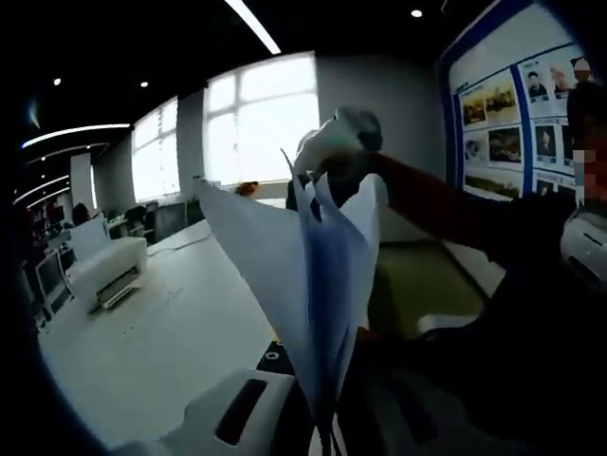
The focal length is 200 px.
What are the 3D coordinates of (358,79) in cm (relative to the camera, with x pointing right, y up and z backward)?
(44.3, 178.1, -188.7)

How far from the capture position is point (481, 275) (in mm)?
1410

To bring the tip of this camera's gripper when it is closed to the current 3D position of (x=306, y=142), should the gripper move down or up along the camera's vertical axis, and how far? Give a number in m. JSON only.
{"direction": "up", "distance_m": 0.127}

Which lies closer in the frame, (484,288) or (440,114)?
(484,288)

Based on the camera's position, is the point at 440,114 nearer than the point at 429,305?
No

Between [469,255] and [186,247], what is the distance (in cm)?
240.2

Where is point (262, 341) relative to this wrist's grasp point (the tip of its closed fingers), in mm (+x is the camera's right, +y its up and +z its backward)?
(-117, -179, -223)

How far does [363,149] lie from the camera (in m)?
0.168

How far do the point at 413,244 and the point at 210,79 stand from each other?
387.7cm

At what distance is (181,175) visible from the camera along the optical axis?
2.523 metres

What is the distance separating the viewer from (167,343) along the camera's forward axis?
293 millimetres

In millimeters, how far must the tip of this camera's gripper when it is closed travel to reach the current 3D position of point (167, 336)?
451

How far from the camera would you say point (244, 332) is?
1.210 feet

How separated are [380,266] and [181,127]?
137.62 inches

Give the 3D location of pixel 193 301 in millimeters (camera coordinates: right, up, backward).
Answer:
(-359, -207, -454)

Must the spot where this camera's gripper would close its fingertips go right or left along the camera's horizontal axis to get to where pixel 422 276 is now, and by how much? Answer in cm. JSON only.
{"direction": "right", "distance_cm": 102.6}

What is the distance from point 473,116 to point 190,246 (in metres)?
2.377

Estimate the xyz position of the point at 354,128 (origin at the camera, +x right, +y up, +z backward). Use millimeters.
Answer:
(31, 93, -170)

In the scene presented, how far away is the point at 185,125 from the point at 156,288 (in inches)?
116.98

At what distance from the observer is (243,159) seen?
2.412 m

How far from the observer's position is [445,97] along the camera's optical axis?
1.653 metres

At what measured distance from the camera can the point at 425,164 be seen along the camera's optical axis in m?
2.091

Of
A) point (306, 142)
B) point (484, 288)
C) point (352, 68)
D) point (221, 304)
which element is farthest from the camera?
point (352, 68)

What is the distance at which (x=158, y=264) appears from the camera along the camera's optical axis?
65.5 centimetres

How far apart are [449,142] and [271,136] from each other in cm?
215.7

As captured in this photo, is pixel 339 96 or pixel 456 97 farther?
pixel 339 96

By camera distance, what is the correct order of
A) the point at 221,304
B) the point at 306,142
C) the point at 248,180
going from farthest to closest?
the point at 248,180
the point at 221,304
the point at 306,142
